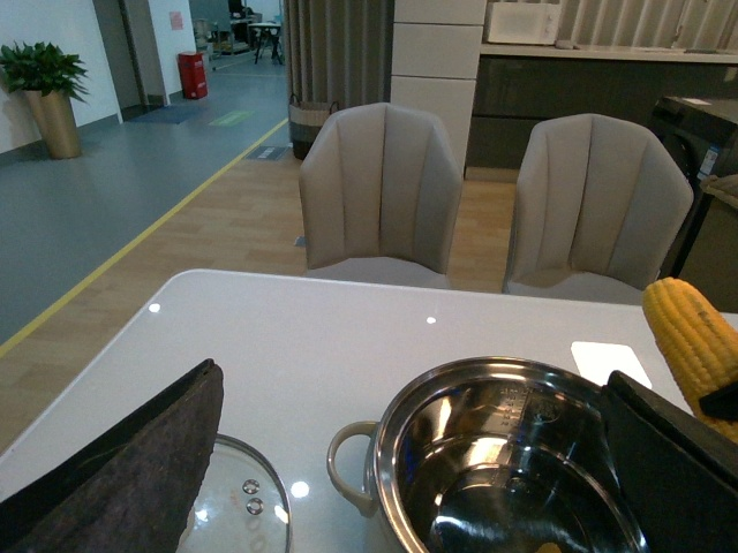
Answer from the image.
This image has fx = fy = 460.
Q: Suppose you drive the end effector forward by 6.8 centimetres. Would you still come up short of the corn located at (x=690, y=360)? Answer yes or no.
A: yes
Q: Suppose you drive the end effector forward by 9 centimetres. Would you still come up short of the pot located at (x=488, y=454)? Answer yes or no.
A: yes
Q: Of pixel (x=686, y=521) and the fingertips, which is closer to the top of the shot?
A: The fingertips are closer to the top edge than pixel (x=686, y=521).
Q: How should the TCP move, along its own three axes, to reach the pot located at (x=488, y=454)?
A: Measured from the fingertips in the gripper's frame, the pot located at (x=488, y=454) lies 10 centimetres to the right, 28 centimetres down and 21 centimetres forward.
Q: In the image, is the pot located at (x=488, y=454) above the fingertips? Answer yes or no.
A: No.
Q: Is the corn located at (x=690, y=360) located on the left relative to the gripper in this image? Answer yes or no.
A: no
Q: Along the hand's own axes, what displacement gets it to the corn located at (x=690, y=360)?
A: Measured from the fingertips in gripper coordinates, the corn located at (x=690, y=360) lies 17 centimetres to the right, 10 centimetres down and 13 centimetres forward.
